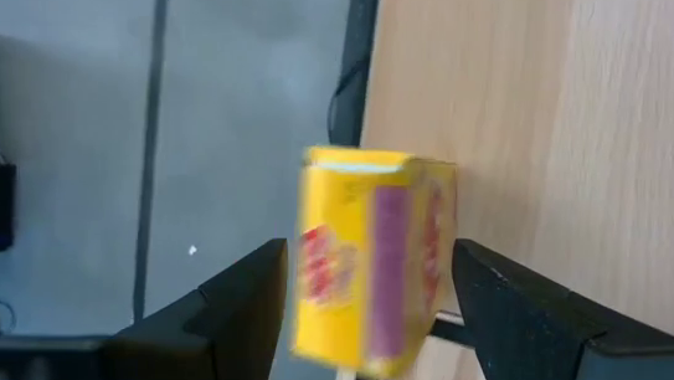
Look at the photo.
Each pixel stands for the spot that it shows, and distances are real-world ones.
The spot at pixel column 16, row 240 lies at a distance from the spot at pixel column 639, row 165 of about 8.9 ft.
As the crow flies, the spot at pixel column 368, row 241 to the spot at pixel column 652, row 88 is 0.6 ft.
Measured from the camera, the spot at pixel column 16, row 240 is 7.0 ft away.
